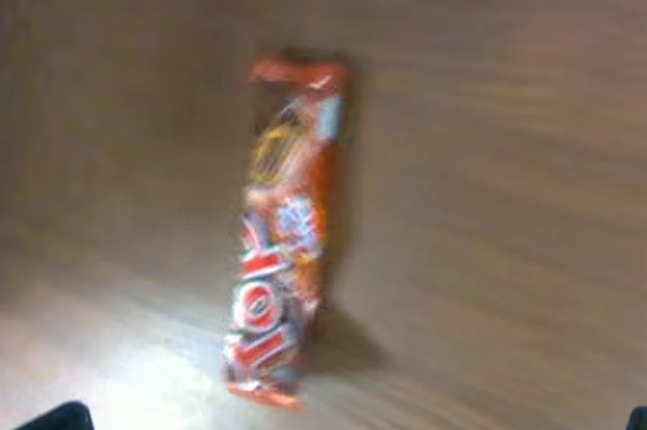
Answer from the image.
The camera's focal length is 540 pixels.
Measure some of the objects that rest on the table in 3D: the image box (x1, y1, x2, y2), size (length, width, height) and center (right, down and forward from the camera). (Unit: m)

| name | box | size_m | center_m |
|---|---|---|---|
| red candy bar | [223, 58, 346, 408] | [0.163, 0.046, 0.033] | [-0.019, 0.007, 0.265] |

